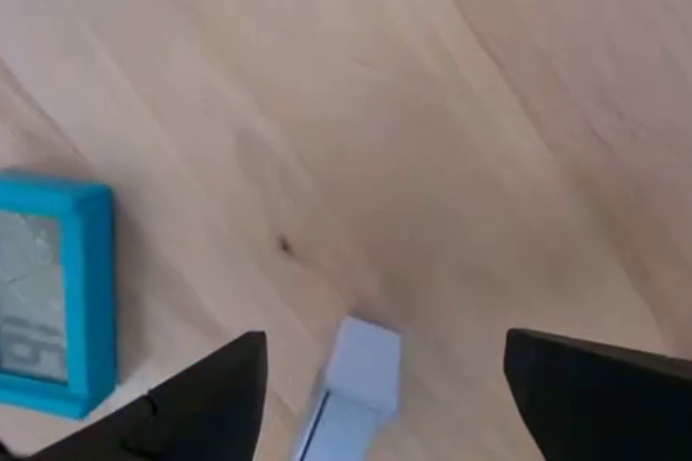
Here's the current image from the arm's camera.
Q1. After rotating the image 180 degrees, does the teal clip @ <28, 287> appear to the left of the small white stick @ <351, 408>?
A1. No

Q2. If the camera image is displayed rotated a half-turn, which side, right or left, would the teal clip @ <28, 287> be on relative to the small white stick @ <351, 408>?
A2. Right

